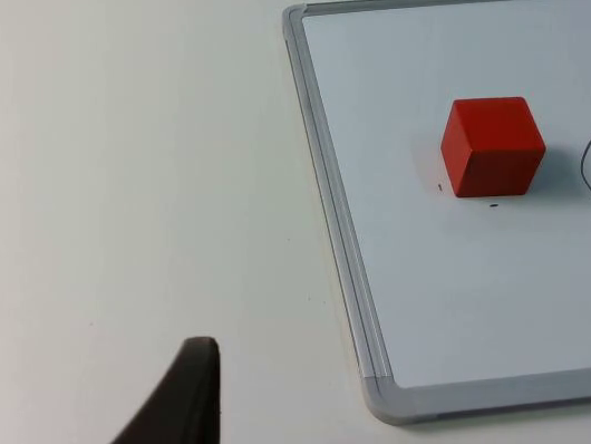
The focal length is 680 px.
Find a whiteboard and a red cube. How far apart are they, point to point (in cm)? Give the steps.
Whiteboard: pixel (487, 287), depth ≈ 43.8 cm
Red cube: pixel (492, 143), depth ≈ 44.6 cm
Gap in the image plane ≈ 9.2 cm
Depth gap = 44.6 - 43.8 = 0.8 cm
Distance = √(gap in the image plane² + depth gap²) = √(9.2² + 0.8²) = 9.2 cm
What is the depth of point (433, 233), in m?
0.465
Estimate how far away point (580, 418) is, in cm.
38.9
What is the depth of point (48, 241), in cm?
46.8
